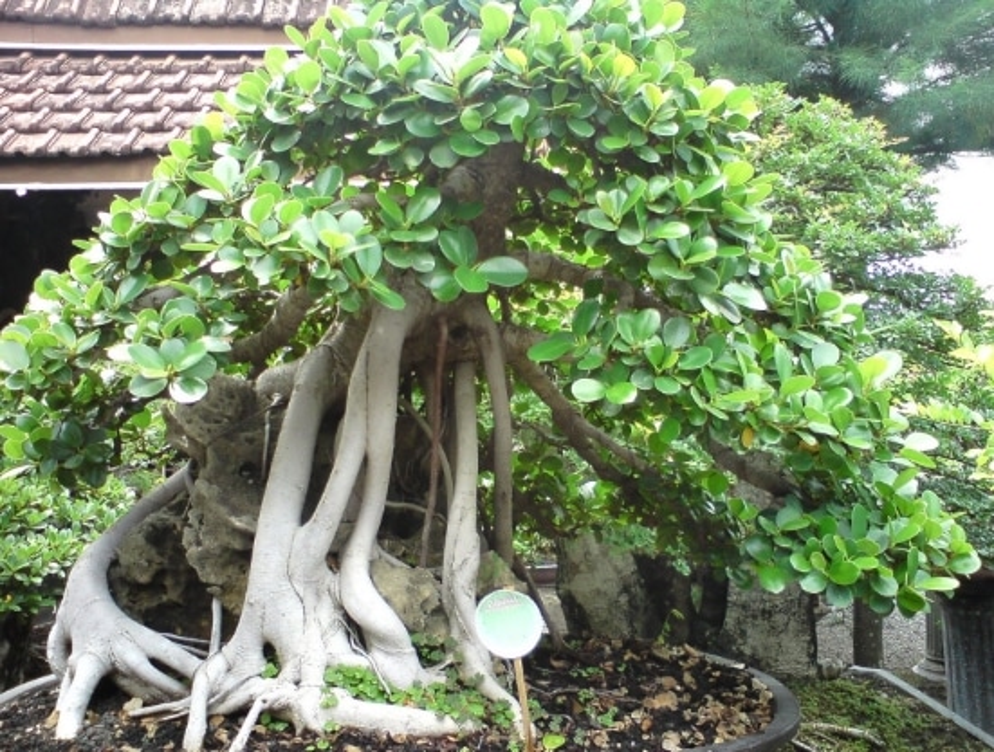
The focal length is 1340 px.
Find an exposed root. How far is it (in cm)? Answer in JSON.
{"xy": [110, 632], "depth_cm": 160.7}
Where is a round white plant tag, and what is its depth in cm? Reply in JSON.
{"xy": [509, 623], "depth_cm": 136.5}
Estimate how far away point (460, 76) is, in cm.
135.5
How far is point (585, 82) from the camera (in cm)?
139.7
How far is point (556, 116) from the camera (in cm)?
141.5
